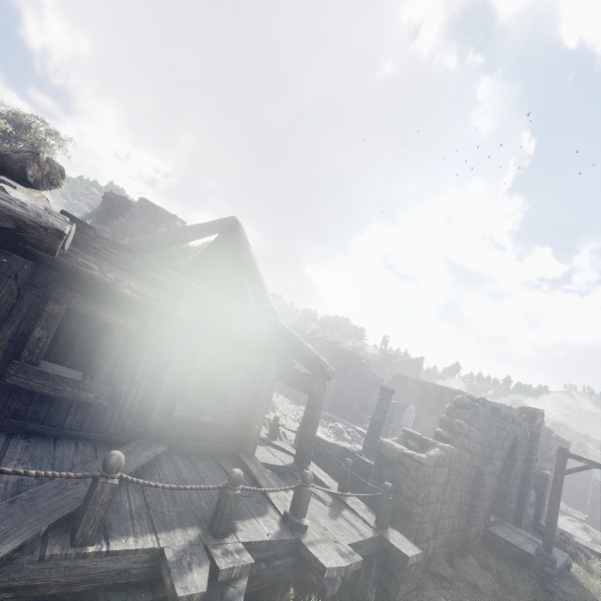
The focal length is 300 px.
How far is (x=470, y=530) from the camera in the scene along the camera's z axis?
10359mm

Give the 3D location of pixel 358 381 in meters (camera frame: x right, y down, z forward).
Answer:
(6.23, 8.76, 32.41)

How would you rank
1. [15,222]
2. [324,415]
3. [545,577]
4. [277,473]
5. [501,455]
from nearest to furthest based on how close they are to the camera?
[15,222], [277,473], [545,577], [501,455], [324,415]

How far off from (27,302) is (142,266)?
1.58 m

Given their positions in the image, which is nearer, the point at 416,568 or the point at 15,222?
the point at 15,222

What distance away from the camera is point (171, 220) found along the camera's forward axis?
89.3ft

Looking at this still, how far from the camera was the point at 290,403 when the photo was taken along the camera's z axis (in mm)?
22984

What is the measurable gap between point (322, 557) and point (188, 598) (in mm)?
2088

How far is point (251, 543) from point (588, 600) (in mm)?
15178

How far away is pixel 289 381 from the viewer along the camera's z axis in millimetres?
8680

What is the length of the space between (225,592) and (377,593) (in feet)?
18.4

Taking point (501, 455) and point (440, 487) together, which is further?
point (501, 455)

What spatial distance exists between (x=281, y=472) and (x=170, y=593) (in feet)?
14.6

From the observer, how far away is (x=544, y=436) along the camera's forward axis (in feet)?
92.0

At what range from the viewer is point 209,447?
593 cm

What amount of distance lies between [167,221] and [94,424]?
25.6m

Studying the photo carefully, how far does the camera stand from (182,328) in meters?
5.61

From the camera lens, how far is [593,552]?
2286 centimetres

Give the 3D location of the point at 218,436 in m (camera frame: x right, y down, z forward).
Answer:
(-1.68, 2.77, 6.13)

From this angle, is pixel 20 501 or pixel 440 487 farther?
pixel 440 487

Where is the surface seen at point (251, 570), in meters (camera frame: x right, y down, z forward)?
(-0.57, 3.14, 3.50)

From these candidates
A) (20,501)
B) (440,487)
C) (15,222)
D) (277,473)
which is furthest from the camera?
(440,487)

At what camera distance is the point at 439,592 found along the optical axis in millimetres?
7969
